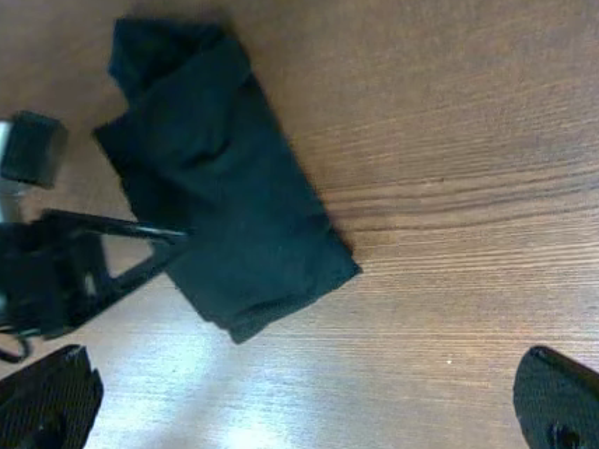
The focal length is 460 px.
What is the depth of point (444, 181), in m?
0.266
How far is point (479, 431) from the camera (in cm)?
29.1
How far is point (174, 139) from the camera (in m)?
0.321
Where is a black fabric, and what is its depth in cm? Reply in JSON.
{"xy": [195, 144], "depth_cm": 31.7}
